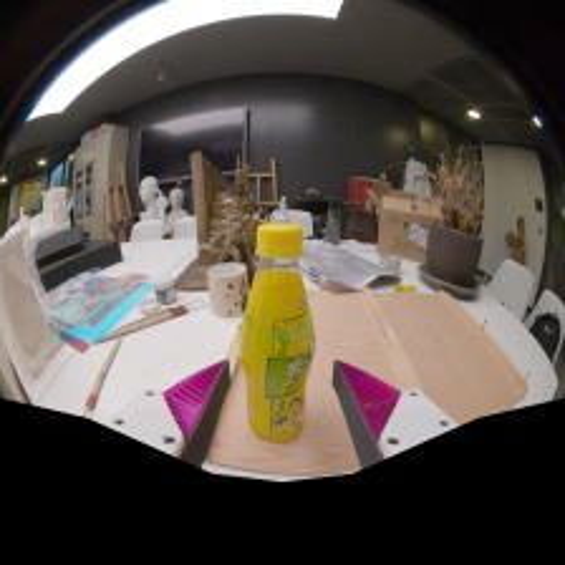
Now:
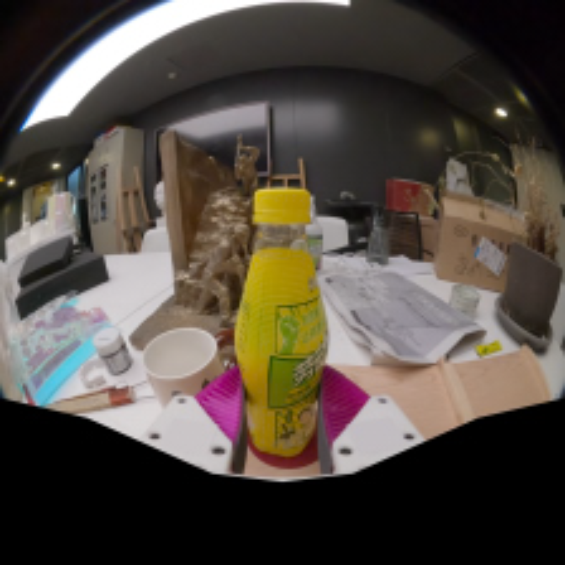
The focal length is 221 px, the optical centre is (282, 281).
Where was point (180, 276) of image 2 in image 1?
[203, 246]
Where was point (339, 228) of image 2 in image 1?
[304, 220]
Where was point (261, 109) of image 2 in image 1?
[239, 112]
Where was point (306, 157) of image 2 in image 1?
[278, 157]
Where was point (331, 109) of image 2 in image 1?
[303, 112]
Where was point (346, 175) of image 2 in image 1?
[313, 173]
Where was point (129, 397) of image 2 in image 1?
[185, 309]
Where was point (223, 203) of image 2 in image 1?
[228, 201]
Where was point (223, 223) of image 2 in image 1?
[229, 214]
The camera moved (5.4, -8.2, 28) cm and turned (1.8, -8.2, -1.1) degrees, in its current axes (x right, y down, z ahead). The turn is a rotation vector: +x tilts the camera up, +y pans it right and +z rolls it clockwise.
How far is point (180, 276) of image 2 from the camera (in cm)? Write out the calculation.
In image 1: (203, 246)
Lens distortion: too large to triangulate
Estimated depth ≈ 40.6 cm
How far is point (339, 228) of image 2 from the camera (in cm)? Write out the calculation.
In image 1: (304, 220)
Lens distortion: small
Without the rotation = (304, 220) rotated by (-1.8, 8.2, 1.1) degrees = (337, 227)
Parallax in x = 337 − 339 = -2 px, too small to triangulate
Estimated depth ≈ 151.8 cm
